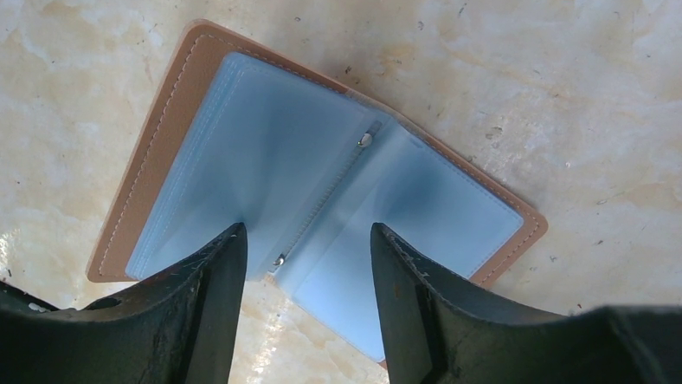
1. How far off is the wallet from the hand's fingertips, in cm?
3.9 cm
